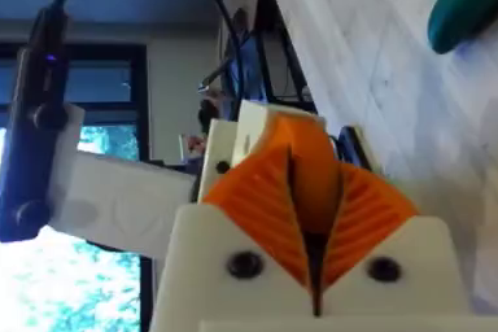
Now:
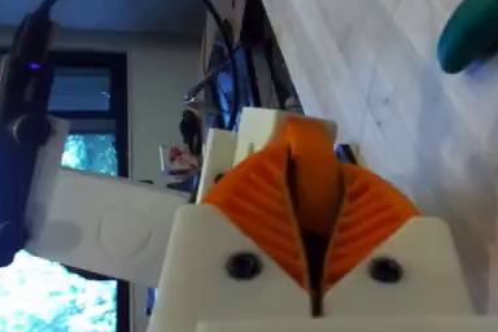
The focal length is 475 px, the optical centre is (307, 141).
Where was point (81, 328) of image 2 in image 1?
[107, 315]
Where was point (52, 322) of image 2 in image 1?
[80, 309]
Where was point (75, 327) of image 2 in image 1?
[102, 314]
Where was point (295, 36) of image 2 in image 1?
[302, 23]
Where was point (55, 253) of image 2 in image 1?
[74, 228]
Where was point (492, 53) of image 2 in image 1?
[478, 33]
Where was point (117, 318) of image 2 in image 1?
[140, 302]
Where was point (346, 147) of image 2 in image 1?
[351, 129]
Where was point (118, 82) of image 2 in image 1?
[138, 73]
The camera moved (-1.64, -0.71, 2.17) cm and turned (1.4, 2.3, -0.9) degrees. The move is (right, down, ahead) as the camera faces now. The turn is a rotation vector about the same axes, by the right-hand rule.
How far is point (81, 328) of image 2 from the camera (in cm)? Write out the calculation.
Match in image 1: (107, 315)
Lens distortion: small
Without the rotation = (107, 315) rotated by (-1.4, -2.3, 0.9) degrees = (79, 328)
Shift in x = 79 − 81 = -2 px, too small to triangulate
Depth by eye ≈ 306.9 cm
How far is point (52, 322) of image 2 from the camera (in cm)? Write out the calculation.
Match in image 1: (80, 309)
Lens distortion: small
Without the rotation = (80, 309) rotated by (-1.4, -2.3, 0.9) degrees = (51, 322)
Shift in x = 51 − 52 = -1 px, too small to triangulate
Depth by eye ≈ 303.8 cm
